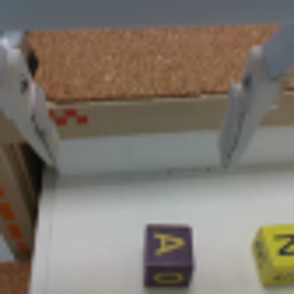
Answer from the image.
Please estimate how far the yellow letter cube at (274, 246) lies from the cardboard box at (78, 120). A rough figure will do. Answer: about 0.17 metres
